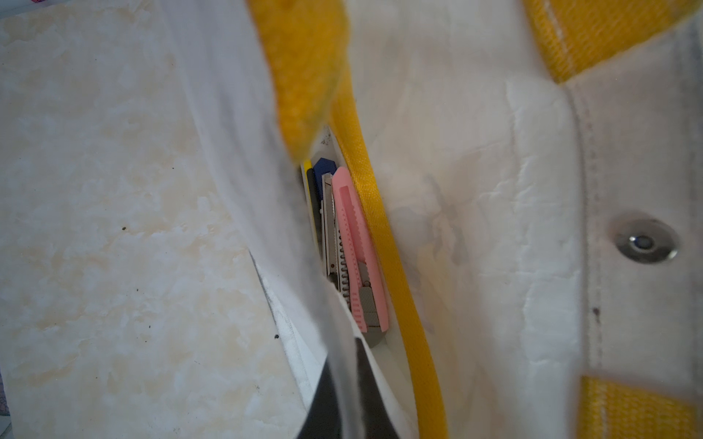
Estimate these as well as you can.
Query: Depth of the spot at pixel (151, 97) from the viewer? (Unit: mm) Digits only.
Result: 262
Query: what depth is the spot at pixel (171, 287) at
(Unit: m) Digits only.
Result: 0.260
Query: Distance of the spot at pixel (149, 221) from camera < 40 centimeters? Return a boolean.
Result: true
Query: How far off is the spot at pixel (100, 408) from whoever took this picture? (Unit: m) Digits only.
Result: 0.261
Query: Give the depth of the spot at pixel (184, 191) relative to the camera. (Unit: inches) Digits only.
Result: 10.2
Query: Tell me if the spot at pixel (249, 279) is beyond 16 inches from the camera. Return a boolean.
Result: false
